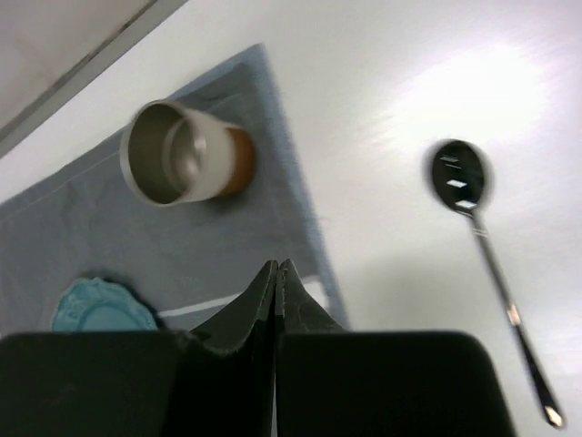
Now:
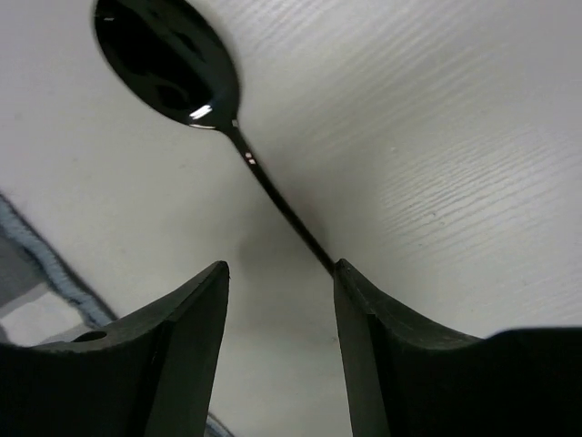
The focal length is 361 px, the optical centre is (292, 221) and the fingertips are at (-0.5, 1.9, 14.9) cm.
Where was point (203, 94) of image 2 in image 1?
[467, 195]
